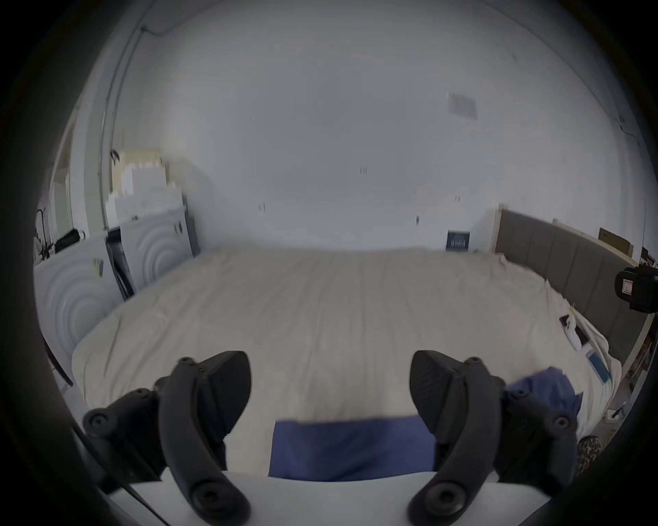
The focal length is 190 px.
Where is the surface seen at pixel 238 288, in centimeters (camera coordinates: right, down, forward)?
(-35.5, 9.6, 70.0)

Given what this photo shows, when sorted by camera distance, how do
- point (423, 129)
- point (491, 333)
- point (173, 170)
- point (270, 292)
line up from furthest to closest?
point (173, 170) > point (423, 129) > point (270, 292) > point (491, 333)

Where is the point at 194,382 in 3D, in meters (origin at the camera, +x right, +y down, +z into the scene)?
(-0.052, 0.046, 0.053)

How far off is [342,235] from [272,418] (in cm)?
103.4

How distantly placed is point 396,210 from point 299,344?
0.946 meters

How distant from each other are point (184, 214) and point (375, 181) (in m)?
1.308

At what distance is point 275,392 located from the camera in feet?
1.043

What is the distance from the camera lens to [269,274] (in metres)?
0.819

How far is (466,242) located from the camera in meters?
1.086

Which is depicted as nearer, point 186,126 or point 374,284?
point 374,284

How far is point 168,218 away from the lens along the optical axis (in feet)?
3.139

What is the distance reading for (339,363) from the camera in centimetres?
39.0

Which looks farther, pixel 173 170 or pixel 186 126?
pixel 173 170

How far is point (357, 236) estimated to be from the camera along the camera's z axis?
1.169 meters

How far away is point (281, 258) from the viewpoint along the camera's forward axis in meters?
0.998

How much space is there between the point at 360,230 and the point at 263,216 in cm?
63.2

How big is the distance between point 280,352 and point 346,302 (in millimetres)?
267

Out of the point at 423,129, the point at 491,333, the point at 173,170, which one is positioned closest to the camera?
the point at 491,333

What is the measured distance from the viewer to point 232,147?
3.390 ft

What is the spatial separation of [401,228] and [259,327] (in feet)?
3.173

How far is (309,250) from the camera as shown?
1145 mm

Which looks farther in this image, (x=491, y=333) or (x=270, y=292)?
(x=270, y=292)

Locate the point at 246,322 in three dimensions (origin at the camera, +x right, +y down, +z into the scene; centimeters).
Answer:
(-23.9, 17.2, 51.4)
